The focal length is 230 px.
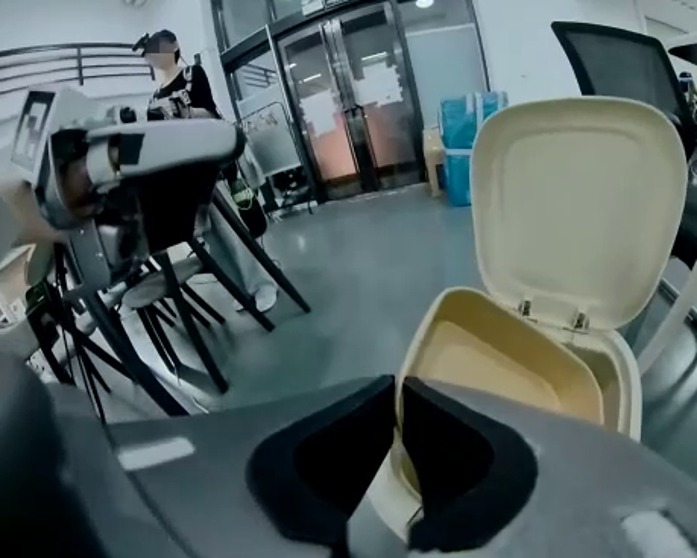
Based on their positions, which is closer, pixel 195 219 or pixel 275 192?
pixel 195 219

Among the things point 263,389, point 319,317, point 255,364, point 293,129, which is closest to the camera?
point 263,389

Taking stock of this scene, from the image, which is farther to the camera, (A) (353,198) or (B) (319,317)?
(A) (353,198)

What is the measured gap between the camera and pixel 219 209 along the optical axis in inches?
34.53

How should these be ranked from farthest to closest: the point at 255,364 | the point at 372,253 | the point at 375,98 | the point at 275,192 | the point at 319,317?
the point at 275,192 → the point at 375,98 → the point at 372,253 → the point at 319,317 → the point at 255,364

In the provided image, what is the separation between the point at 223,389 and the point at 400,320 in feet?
2.55

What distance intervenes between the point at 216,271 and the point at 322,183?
2709 mm

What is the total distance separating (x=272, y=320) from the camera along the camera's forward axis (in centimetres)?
120.9

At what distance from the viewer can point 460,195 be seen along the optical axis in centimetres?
165.5

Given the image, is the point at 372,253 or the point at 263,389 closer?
the point at 263,389

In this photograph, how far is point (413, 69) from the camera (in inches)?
79.96

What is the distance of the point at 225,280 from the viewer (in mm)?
938

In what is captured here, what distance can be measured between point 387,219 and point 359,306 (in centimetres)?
112.6

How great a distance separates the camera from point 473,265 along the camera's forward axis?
3.418 ft

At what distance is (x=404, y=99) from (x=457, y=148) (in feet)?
4.68

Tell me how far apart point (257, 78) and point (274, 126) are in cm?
88.3

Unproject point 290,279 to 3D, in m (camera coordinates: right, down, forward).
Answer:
(-0.386, 0.001, 1.558)

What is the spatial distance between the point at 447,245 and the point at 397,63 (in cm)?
246.9

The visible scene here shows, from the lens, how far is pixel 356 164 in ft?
9.63

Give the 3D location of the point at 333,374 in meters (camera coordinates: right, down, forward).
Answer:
(-0.061, 0.337, 0.797)

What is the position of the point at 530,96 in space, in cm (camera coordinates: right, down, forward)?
(184.5, -197.7, 153.1)

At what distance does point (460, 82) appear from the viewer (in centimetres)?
193.9

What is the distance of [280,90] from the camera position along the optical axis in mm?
2617
